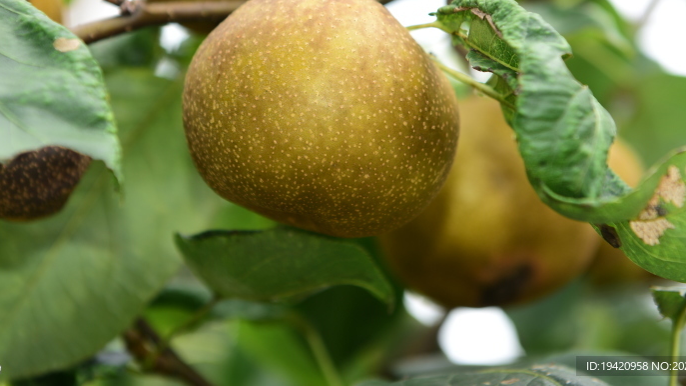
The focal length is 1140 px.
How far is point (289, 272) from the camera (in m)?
0.386
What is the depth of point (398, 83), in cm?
32.0
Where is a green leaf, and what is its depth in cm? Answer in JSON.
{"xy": [581, 142], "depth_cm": 28.7}
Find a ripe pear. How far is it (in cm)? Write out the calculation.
Pixel: (319, 113)
Opposite edges: (197, 55), (445, 170)
Apparent size = √((445 − 197)² + (170 − 55)²) = 273 px
True size ≈ 7.7 cm
Depth = focal length × true size ÷ apparent size = 1140 × 7.7 ÷ 273 = 32.2 cm
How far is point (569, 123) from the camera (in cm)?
28.8
